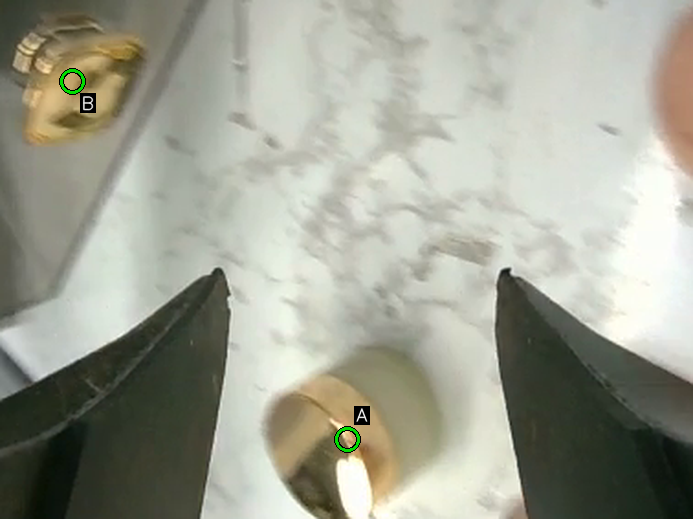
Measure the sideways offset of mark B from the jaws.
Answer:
Should be 6.6 cm to the left.
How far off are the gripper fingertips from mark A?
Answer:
12.8 cm.
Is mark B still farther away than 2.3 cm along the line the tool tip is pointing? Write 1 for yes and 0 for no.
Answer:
1
